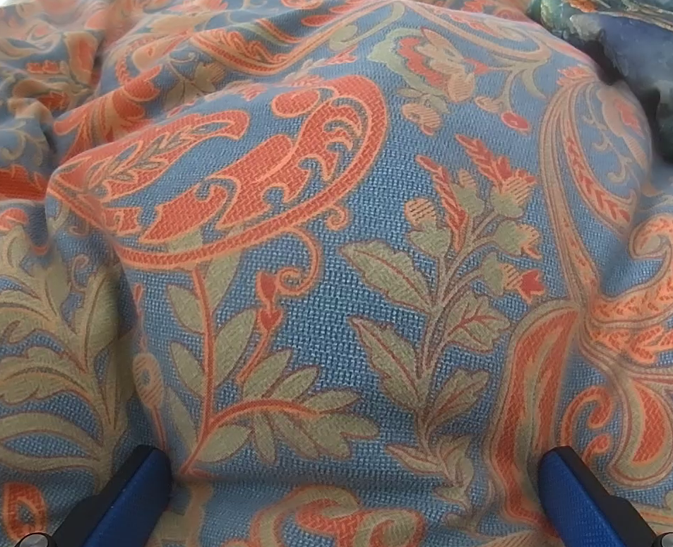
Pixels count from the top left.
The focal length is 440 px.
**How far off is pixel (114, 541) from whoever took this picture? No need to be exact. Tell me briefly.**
6 centimeters or so.

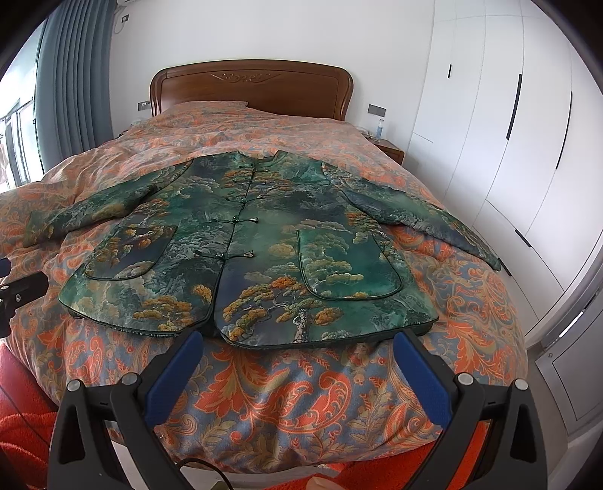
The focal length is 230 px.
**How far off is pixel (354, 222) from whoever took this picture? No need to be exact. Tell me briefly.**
44 centimeters or so.

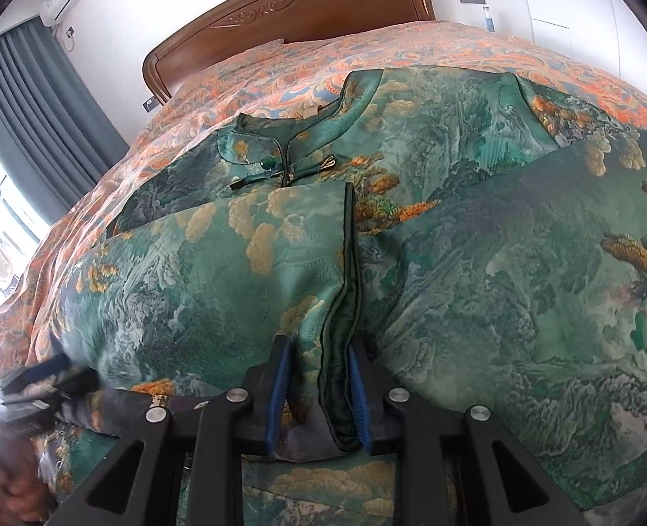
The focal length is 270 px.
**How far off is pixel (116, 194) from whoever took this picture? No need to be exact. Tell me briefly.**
41 centimeters or so.

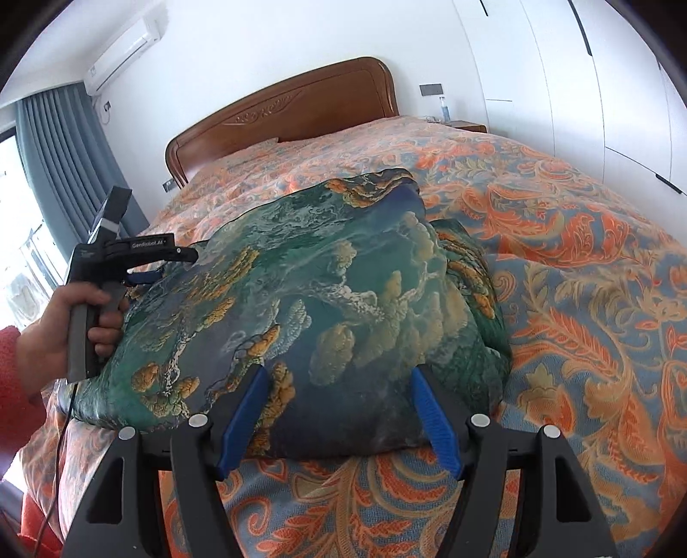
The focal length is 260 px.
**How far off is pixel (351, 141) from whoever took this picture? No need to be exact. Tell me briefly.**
105 centimeters or so.

